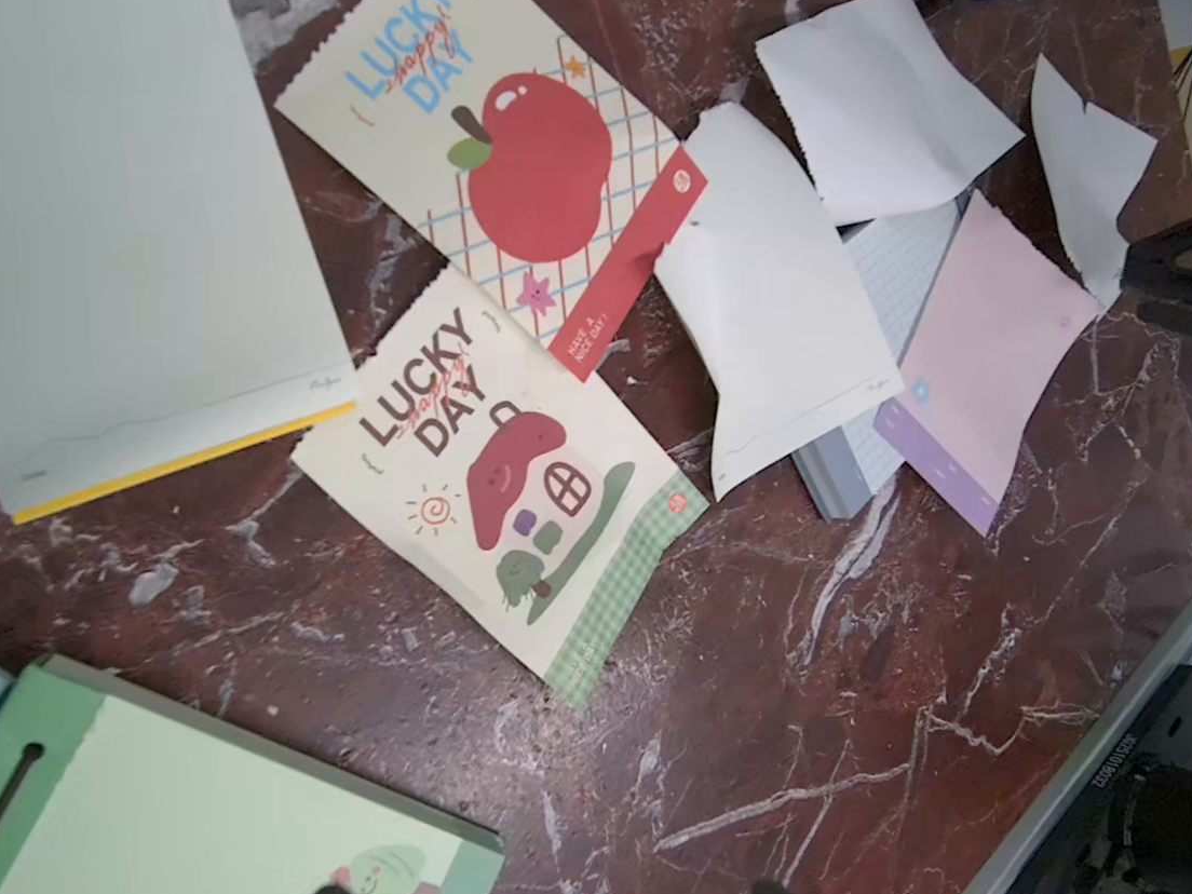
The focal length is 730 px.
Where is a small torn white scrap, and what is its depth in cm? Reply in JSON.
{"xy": [897, 129], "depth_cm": 30.0}
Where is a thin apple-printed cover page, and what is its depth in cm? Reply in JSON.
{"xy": [465, 110], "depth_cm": 23.3}
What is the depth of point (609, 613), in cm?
26.0
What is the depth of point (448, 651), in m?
0.24
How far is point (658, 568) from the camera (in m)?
0.28
